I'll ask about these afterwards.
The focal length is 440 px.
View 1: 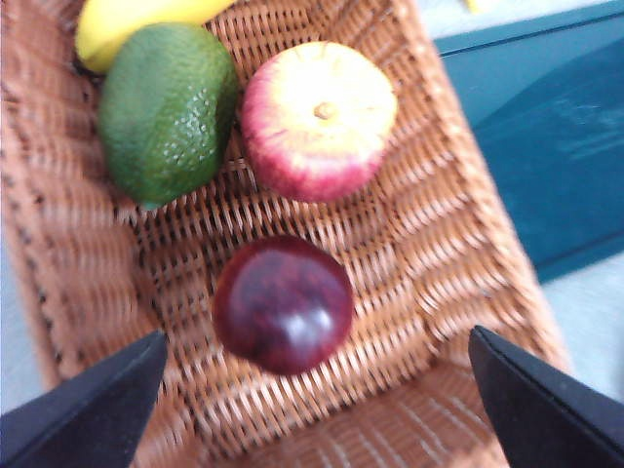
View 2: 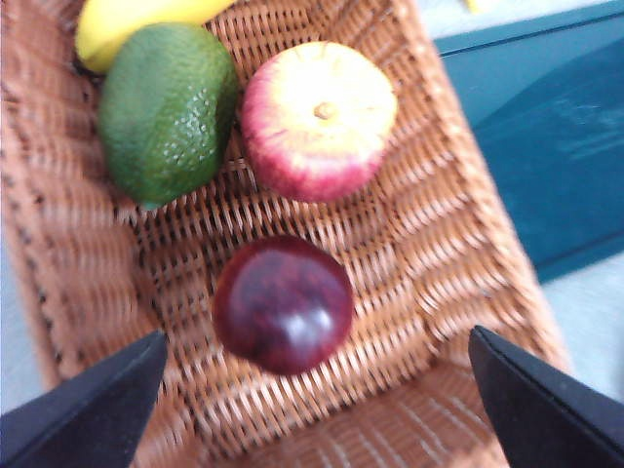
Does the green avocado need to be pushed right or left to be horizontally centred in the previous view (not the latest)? right
